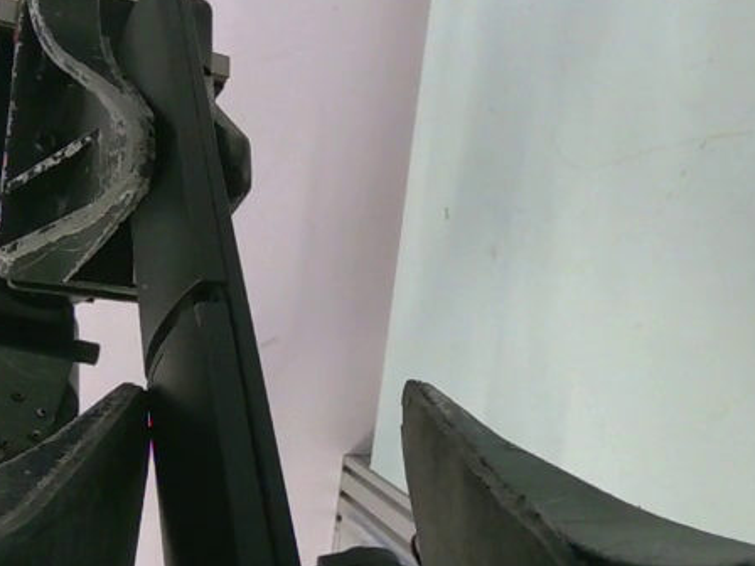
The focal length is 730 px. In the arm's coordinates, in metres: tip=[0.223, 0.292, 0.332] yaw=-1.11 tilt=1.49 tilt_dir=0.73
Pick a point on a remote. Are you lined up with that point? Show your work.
Remote: at (209, 467)
Going straight down, the gripper lands: right of the image
Gap right in the image ≈ 0.022 m (as if seen from straight overhead; perspective puts the point's pixel left of the landing spot)
Gap up in the image ≈ -0.020 m
Image right, in the arm's axes = (cos(yaw), sin(yaw)) = (cos(-1.11), sin(-1.11)) = (0.445, -0.896)
Image up, in the arm's axes = (-sin(yaw), cos(yaw)) = (0.896, 0.445)
Move = gap right * image right + gap up * image up = 0.022 * (0.445, -0.896) + (-0.020) * (0.896, 0.445) = (-0.008, -0.029) m
Target = tip + move = (0.223, 0.292) + (-0.008, -0.029) = (0.215, 0.263) m
Length of the move = sqrt((-0.008)^2 + (-0.029)^2) = 0.030 m
Lined up (within 0.02 m)? 0.030 >= 0.02, so no
